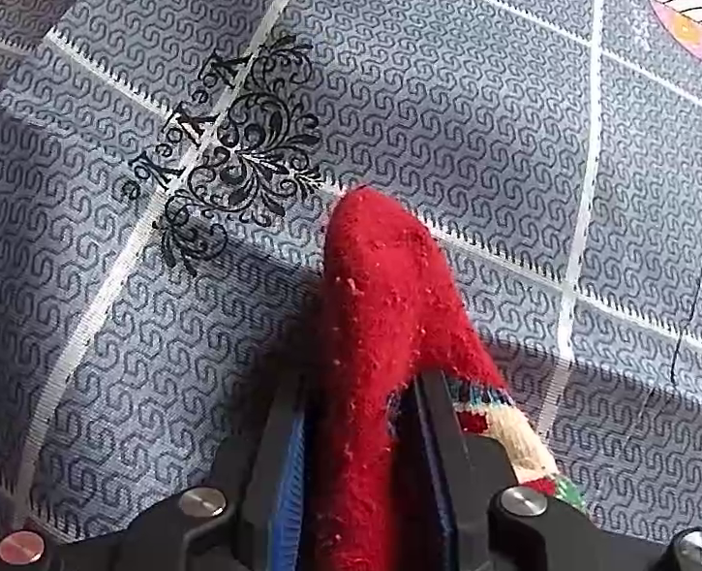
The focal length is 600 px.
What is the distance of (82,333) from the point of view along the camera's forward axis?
115 mm

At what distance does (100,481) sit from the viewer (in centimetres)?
10.7

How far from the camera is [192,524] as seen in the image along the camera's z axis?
7.6 cm

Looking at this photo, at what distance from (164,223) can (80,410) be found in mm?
47

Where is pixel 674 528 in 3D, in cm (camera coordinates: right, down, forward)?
(8.1, 6.4, 12.7)

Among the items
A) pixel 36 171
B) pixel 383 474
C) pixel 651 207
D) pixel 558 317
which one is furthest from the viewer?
pixel 651 207

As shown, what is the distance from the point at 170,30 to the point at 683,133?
17.5cm

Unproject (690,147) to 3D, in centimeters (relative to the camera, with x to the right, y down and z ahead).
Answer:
(12.1, -4.6, 18.2)

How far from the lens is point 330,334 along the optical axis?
4.52 inches

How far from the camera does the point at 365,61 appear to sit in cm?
16.9

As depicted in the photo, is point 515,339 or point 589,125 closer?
point 515,339

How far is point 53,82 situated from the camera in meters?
0.135

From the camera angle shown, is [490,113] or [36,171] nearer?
[36,171]

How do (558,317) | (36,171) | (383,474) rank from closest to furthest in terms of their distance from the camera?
1. (383,474)
2. (36,171)
3. (558,317)

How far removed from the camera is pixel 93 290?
11.8 cm

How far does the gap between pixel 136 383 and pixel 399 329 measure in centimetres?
5.4

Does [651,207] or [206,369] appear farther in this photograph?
[651,207]

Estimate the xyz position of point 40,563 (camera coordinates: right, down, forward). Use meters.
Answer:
(-0.041, 0.038, 0.066)

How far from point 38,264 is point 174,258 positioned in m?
0.031

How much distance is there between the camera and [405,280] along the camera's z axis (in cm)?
11.9

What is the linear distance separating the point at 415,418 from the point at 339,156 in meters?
0.076

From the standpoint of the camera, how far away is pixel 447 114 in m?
0.167

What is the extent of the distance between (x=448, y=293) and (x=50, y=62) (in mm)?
117
